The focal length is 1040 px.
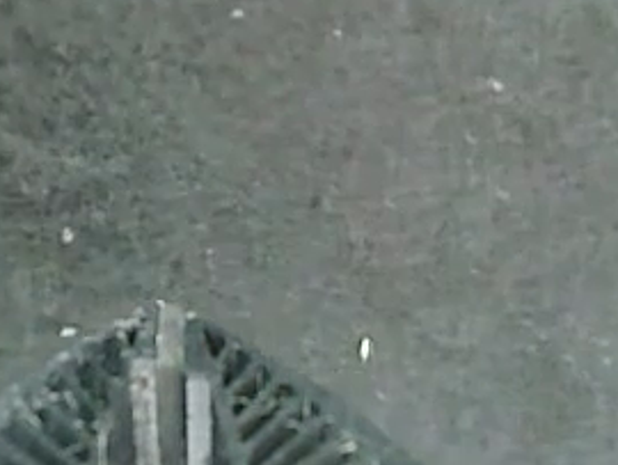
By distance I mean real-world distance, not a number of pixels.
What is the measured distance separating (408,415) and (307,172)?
0.126 ft

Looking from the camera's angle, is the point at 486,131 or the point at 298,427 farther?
the point at 486,131

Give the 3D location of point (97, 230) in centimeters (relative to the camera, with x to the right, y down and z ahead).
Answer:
(-2.8, 0.0, 13.5)

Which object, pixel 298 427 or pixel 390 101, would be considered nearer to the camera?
pixel 298 427

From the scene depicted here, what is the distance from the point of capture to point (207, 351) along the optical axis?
0.384 ft

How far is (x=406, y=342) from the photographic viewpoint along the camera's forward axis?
14.9cm

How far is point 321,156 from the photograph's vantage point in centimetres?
14.0

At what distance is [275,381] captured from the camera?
0.371ft

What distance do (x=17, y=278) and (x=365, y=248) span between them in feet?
0.155

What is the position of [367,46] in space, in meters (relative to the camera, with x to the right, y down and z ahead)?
(0.008, -0.025, 0.138)

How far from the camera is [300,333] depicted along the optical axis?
5.70 inches

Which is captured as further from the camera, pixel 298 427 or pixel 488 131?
pixel 488 131

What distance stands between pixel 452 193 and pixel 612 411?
0.136ft

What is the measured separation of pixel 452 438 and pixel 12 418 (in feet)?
0.235

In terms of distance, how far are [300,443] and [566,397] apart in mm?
64

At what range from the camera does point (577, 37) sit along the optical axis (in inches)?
5.70

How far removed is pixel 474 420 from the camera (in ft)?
0.506

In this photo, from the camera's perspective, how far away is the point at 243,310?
142mm

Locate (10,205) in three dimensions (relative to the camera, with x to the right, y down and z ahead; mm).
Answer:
(-38, -3, 131)

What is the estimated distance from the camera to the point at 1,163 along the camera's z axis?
13.0 centimetres

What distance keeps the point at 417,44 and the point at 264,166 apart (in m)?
0.026
